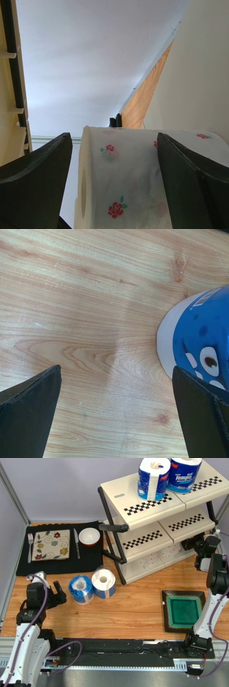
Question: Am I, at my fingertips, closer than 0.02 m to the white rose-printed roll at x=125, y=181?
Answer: No

